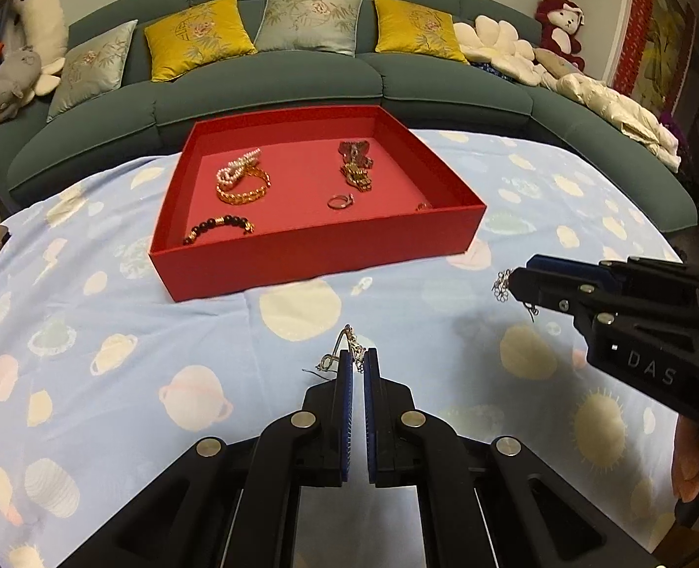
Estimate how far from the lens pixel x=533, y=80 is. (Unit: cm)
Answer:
105.6 cm
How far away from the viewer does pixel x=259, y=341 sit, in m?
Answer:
0.184 m
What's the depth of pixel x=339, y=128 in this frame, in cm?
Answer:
36.3 cm
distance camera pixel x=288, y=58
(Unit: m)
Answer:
0.816 m
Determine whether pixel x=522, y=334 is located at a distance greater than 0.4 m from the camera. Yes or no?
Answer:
No
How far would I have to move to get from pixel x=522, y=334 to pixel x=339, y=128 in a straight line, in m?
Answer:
0.325 m
